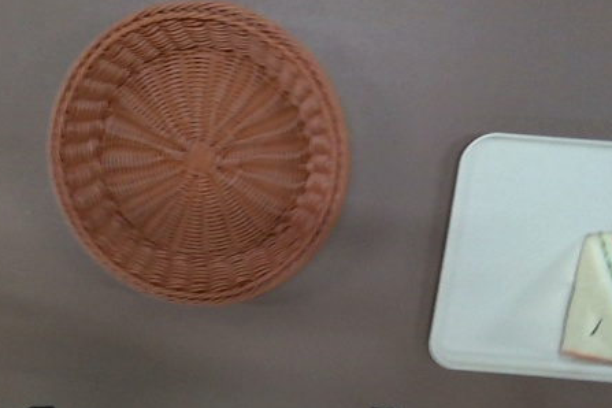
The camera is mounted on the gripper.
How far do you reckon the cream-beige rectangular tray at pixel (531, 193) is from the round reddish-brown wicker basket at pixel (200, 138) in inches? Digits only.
14.0
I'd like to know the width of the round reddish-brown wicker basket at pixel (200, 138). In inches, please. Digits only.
11.4
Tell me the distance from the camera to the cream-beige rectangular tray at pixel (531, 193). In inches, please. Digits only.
22.1
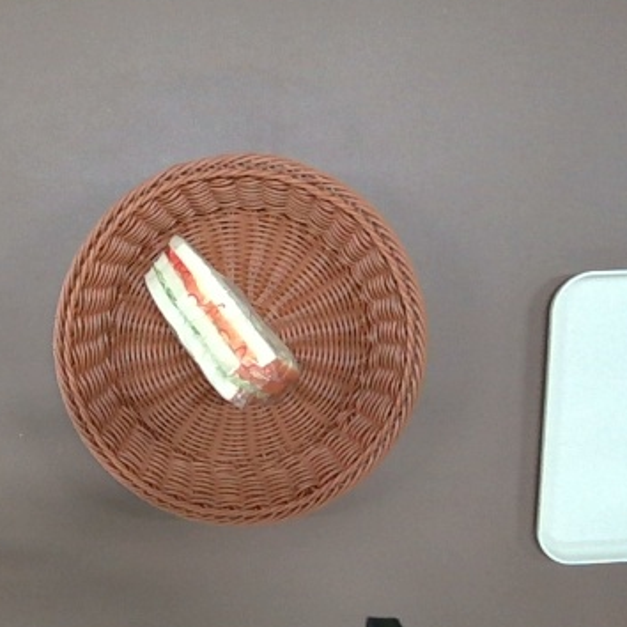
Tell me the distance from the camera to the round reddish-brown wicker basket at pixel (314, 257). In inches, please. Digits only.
22.3
